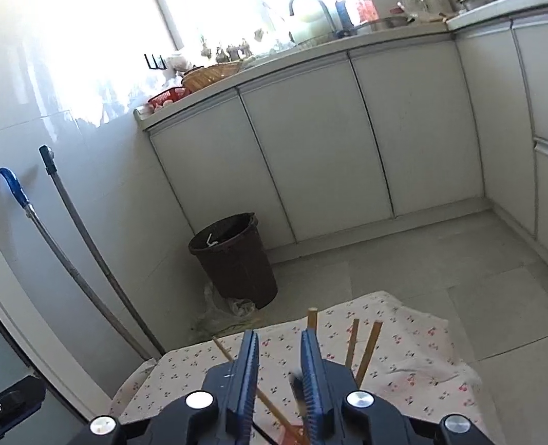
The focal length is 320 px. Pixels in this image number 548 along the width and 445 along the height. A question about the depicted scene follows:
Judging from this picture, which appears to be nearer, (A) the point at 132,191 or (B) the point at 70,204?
(B) the point at 70,204

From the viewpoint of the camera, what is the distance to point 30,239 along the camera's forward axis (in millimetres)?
547

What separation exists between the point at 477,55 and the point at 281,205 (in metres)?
0.897

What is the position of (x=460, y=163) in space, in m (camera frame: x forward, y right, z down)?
(1.029, 0.692, -0.242)

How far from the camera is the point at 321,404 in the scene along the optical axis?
2.85 inches

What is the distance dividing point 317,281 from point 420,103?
2.449 ft

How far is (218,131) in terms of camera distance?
1.110 metres

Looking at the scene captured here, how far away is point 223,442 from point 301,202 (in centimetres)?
113.8

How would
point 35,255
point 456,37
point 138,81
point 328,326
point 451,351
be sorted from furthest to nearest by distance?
point 138,81, point 456,37, point 35,255, point 328,326, point 451,351

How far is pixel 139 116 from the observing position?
3.610 ft

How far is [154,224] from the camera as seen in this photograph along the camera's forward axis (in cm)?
105.9

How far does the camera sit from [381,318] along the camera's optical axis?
0.477 m

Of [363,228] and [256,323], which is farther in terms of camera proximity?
[363,228]

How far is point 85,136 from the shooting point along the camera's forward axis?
32.16 inches

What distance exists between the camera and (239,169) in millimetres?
1160

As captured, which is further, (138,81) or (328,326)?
(138,81)

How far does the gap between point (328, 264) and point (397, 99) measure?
0.670m

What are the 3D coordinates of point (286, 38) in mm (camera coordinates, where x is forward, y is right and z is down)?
(1446, 58, -961)

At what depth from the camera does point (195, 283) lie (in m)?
1.179

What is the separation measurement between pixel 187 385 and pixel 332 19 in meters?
1.489

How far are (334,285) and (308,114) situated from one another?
0.601m

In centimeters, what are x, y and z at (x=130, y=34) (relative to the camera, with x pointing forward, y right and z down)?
(115.5, -64.6, -88.4)

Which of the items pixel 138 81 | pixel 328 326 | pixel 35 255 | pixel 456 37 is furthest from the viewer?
pixel 138 81
